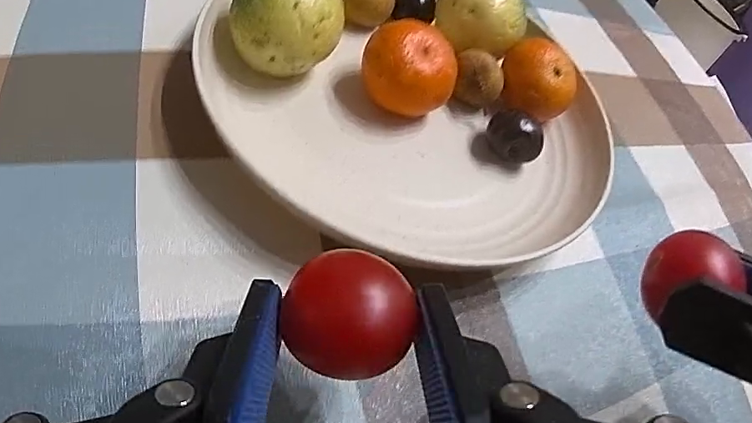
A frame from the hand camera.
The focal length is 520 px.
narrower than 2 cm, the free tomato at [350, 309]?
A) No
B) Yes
A) No

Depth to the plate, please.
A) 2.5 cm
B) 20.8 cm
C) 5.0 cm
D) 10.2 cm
B) 20.8 cm

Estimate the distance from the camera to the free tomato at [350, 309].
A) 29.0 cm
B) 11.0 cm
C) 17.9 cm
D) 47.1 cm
B) 11.0 cm

